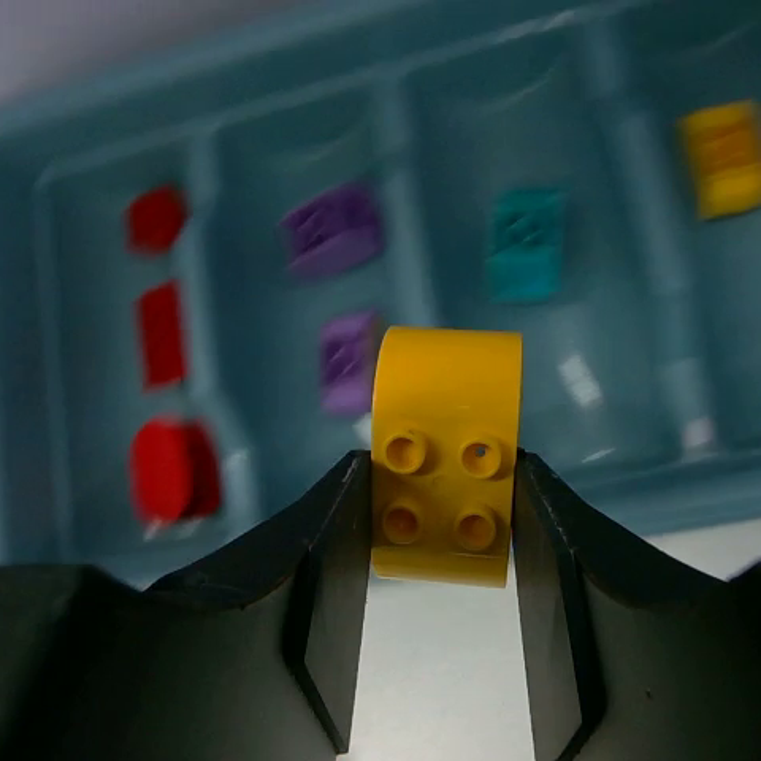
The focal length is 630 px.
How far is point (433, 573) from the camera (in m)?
0.14
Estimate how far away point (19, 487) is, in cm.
33.7
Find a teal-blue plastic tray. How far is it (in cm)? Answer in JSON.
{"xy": [749, 365], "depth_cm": 33.8}
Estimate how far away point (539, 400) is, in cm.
36.1
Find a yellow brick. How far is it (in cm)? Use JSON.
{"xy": [730, 159], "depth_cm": 34.2}
